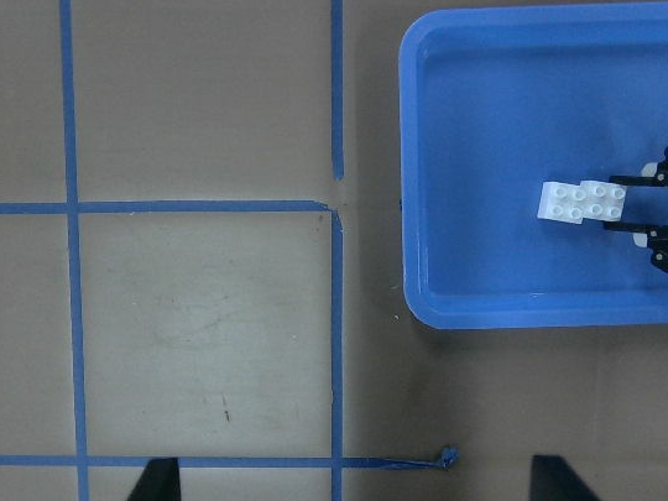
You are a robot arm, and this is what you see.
Please report the distance between the lens and the tray at pixel x=434, y=317. If it isn't there, say "not visible".
=> 492 mm
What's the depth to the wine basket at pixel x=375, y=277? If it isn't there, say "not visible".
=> not visible
